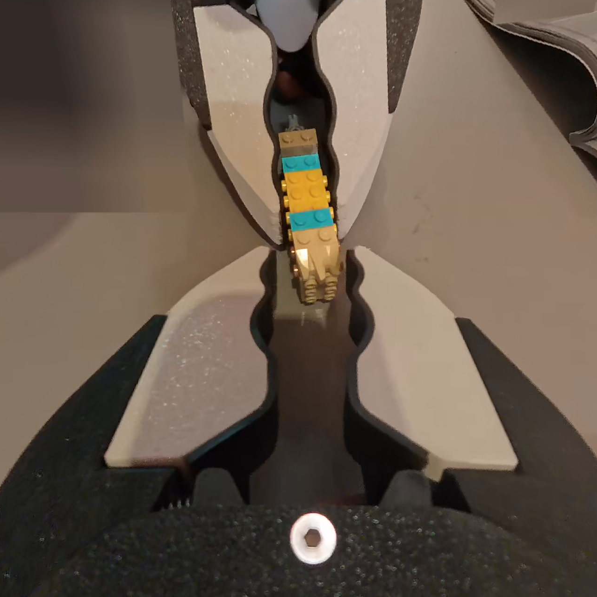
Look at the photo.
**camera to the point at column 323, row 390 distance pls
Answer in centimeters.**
16.0 cm

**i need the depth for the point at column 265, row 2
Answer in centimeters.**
14.3 cm

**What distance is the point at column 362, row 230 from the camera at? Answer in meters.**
0.184 m

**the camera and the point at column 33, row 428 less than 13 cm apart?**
no

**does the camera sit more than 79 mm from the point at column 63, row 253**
yes

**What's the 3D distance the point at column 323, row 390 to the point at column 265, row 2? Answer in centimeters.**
15.8 cm

